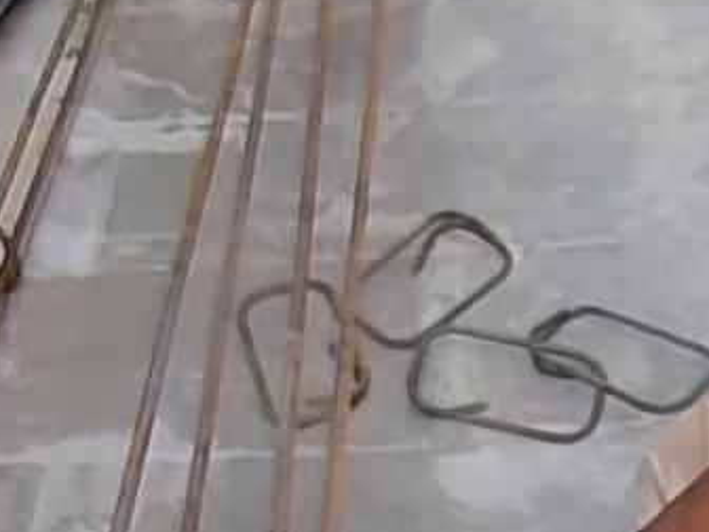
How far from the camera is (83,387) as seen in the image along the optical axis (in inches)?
41.18

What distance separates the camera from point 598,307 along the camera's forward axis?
1.042 metres

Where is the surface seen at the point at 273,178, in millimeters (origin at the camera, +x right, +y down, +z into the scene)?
(-73, -79, 1181)

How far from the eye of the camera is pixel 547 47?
51.16 inches

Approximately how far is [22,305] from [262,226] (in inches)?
8.35

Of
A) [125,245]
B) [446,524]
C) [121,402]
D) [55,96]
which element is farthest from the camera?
[55,96]

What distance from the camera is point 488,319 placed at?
41.15 inches

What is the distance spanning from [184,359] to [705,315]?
1.353 ft

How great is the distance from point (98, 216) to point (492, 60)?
1.346 ft

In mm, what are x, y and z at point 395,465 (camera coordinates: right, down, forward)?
(31, 147, 973)

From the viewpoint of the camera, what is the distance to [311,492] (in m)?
0.965

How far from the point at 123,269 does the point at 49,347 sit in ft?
0.323

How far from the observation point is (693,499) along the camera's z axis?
53.9cm

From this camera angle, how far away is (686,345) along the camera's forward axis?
38.91 inches

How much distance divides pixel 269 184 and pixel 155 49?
9.67 inches

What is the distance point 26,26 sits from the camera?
141.5cm

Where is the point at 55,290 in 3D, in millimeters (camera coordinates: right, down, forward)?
(-252, 20, 1119)

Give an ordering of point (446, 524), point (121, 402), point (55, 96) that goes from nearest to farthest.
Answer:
point (446, 524)
point (121, 402)
point (55, 96)

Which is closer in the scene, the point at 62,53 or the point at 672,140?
the point at 672,140

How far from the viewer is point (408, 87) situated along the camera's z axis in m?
1.263

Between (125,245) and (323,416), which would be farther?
(125,245)

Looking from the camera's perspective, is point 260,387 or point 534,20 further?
point 534,20

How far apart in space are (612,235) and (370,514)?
0.324 metres
